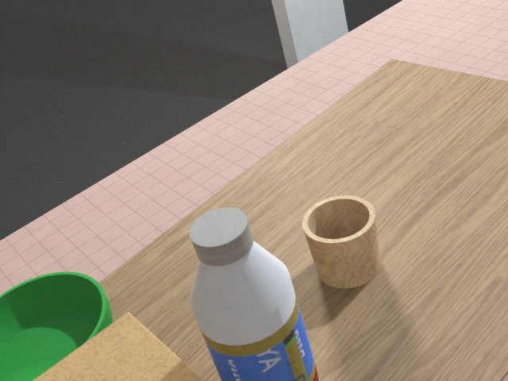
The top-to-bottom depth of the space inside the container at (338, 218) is 0.042 m.
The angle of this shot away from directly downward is 55 degrees.
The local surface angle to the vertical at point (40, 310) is 24 degrees.
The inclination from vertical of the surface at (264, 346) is 0 degrees.
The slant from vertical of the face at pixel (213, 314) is 27 degrees.
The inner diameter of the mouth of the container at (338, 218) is 0.043 m.
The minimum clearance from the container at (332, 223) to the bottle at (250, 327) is 0.069 m.
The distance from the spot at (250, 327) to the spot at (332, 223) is 0.177 m.
